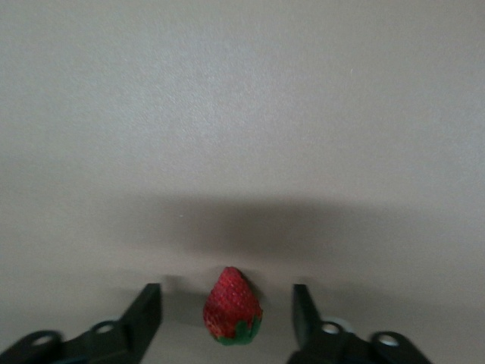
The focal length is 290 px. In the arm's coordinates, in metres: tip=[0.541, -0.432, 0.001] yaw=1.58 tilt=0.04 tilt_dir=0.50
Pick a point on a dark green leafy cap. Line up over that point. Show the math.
Dark green leafy cap: pixel (242, 334)
Where the gripper would land: (226, 296)
Gap right in the image ~ 0.008 m
Gap up in the image ~ -0.013 m
Image right, in the arm's axes = (cos(yaw), sin(yaw)) = (cos(1.58), sin(1.58)) = (-0.009, 1.000)
Image up, in the arm's axes = (-sin(yaw), cos(yaw)) = (-1.000, -0.009)
Move = gap right * image right + gap up * image up = 0.008 * (-0.009, 1.000) + (-0.013) * (-1.000, -0.009) = (0.013, 0.008) m
Target = tip + move = (0.541, -0.432) + (0.013, 0.008) = (0.554, -0.424) m
Distance to move = sqrt(0.013**2 + 0.008**2) = 0.015 m
Lined up already (within 0.02 m)? 0.015 < 0.02, so yes
